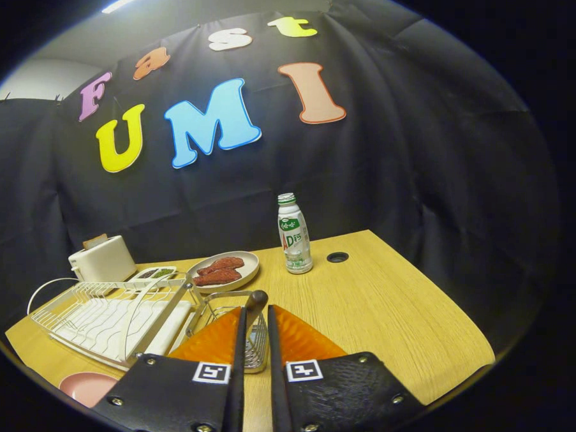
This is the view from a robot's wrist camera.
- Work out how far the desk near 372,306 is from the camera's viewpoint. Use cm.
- 28.5 cm
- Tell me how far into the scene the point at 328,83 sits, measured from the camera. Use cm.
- 56.4 cm
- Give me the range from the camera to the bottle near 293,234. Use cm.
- 42.6 cm
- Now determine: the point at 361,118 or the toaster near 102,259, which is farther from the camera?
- The point at 361,118
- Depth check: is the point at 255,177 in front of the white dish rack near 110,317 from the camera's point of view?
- No
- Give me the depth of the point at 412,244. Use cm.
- 70.4 cm
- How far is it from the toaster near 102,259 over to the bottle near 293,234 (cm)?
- 57.6 cm
